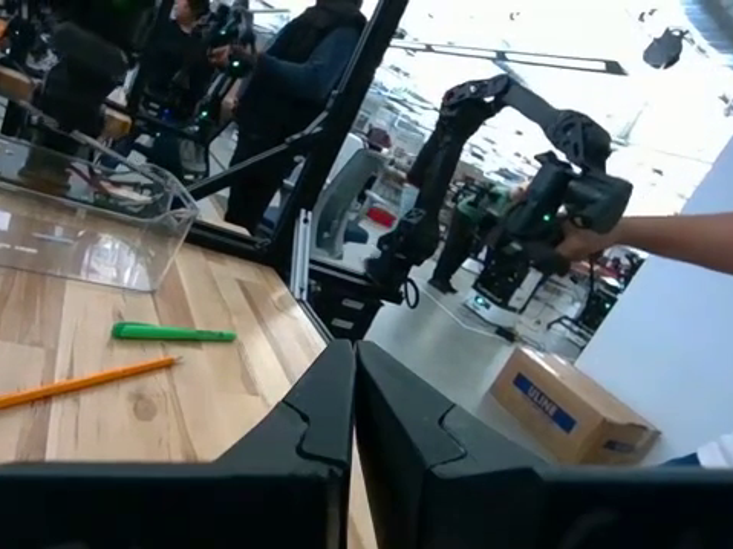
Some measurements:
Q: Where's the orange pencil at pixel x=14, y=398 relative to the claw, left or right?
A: left
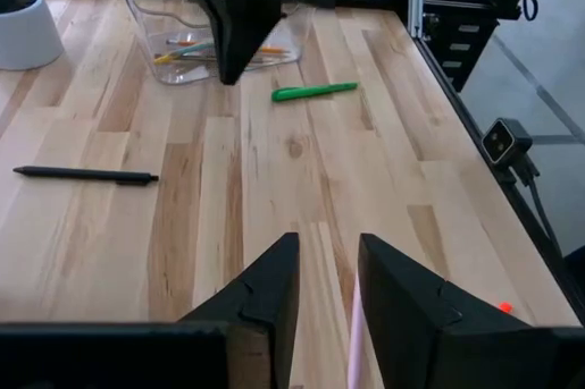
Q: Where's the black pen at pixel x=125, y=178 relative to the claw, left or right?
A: left
